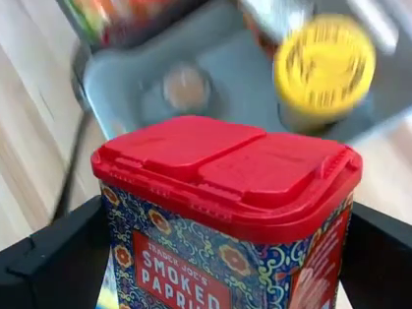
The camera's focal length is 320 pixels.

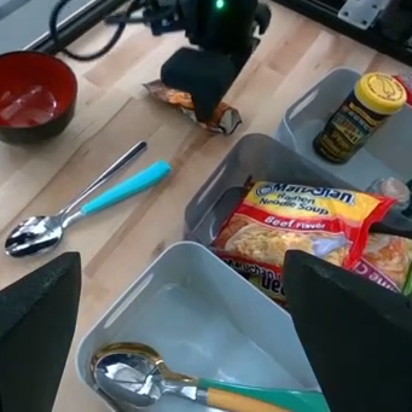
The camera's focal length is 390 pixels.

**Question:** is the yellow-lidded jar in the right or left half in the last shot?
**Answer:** right

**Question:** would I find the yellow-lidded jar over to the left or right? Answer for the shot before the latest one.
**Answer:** right

